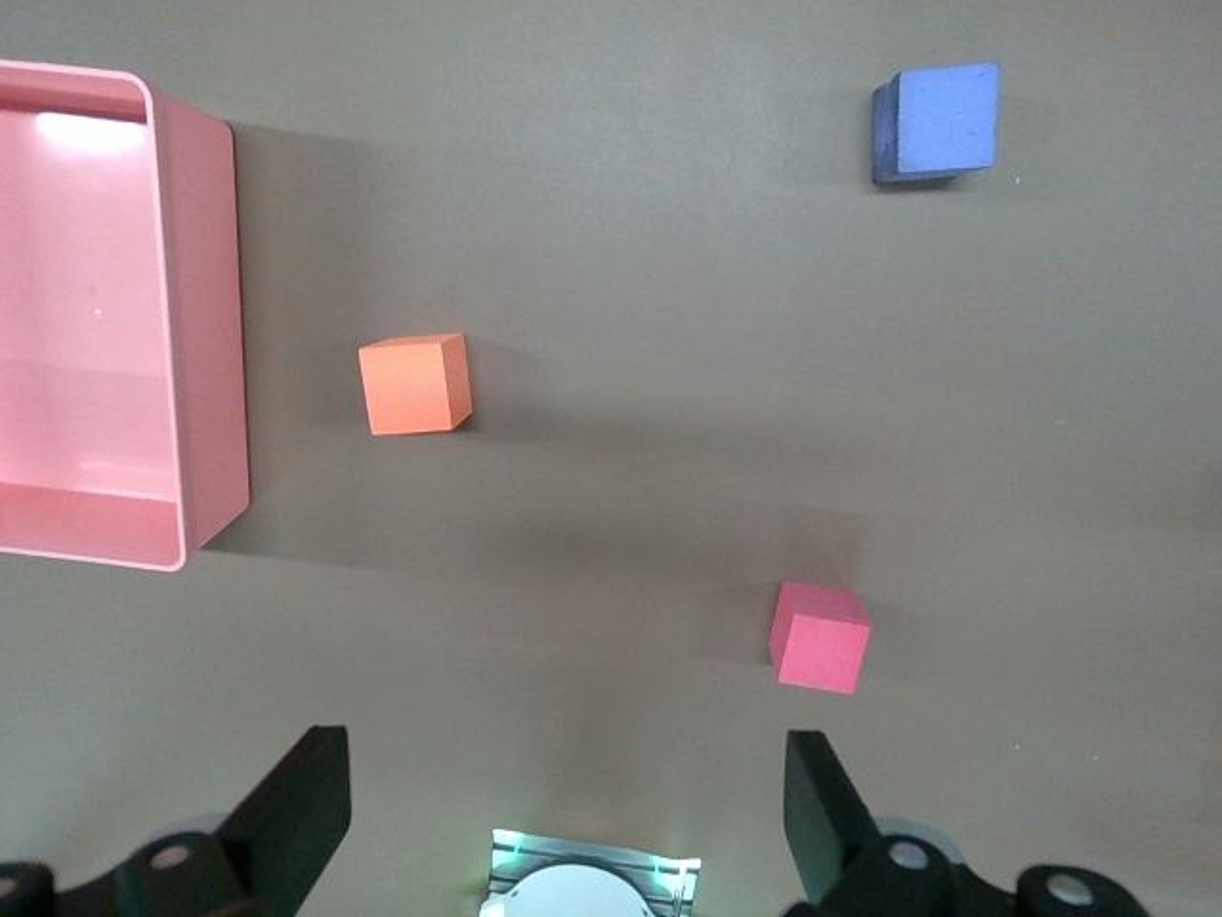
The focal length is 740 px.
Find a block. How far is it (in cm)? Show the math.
Location: (936, 115)
Edge pixels: (873, 123), (995, 123)
Size in pixels = 995 - 873 = 122 px
Physical size: about 7.6 cm
Distance = focal length * physical size / size in pixels = 740 * 7.6 / 122 = 46.1 cm
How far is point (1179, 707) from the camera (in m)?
0.610
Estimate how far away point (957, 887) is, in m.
0.099
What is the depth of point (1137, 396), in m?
0.544
